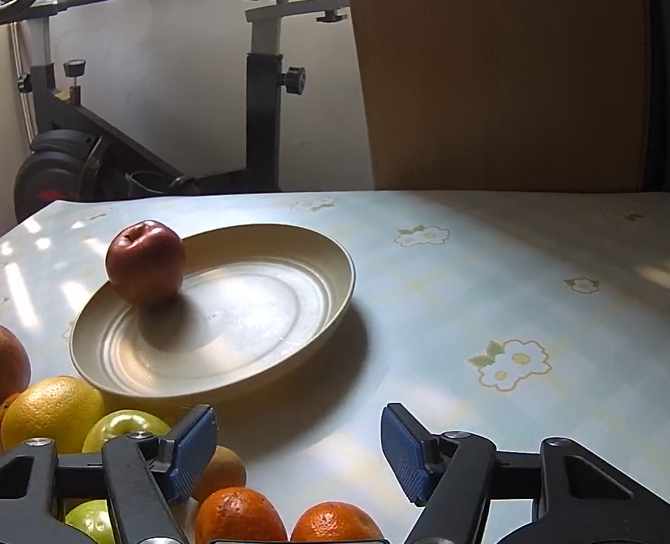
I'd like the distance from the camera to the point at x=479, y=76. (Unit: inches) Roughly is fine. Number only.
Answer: 17
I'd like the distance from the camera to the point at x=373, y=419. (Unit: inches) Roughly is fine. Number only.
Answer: 9
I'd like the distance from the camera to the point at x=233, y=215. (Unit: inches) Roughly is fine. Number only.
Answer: 19
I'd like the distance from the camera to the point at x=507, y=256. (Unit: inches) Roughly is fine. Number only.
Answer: 13
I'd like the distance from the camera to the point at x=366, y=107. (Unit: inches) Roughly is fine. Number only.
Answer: 19
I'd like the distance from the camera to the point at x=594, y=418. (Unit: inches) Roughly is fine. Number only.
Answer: 8
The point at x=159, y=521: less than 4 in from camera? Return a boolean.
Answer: true
